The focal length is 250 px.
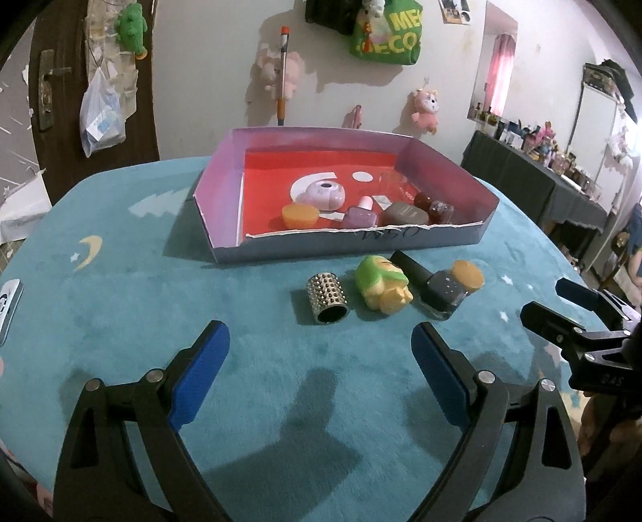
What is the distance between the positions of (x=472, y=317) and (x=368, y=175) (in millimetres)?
267

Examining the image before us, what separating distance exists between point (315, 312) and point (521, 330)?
0.203 metres

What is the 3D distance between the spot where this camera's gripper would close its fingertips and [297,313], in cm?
5.2

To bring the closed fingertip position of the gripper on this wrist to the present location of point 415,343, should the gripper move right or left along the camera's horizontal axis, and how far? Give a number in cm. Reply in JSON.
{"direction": "right", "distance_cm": 4.5}

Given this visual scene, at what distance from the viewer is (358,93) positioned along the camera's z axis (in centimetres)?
102.3

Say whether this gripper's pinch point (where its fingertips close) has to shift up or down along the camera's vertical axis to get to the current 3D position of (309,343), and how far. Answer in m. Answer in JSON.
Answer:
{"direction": "down", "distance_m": 0.024}

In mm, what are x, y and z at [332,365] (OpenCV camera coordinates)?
(9, 71, 150)

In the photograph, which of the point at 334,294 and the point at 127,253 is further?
the point at 127,253

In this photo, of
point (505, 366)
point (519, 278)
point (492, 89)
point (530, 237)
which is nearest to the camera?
point (505, 366)

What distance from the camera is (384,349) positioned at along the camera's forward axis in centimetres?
16.2

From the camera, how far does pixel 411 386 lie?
140 mm

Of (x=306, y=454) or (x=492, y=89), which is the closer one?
(x=306, y=454)

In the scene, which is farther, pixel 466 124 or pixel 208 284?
pixel 466 124

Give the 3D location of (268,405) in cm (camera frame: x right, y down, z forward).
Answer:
(-3.0, 8.9, 12.6)

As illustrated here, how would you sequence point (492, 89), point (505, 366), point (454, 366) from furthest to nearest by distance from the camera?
point (492, 89) → point (505, 366) → point (454, 366)

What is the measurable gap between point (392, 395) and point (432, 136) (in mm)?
1454

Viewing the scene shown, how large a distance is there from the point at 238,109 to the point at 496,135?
146.1 centimetres

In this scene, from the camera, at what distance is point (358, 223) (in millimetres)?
237

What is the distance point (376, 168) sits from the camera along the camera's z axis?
393 mm

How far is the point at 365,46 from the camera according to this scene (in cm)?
74.5

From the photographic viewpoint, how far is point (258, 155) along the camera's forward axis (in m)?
0.342

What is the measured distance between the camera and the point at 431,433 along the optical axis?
0.374 ft

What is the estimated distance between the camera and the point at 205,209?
180 millimetres

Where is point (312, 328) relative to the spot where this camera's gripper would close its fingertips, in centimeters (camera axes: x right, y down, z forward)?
(-0.4, 1.7, 4.0)

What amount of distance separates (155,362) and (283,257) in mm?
136

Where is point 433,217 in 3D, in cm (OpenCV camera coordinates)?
(14.5, -5.0, 28.8)

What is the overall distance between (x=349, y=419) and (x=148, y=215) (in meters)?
0.306
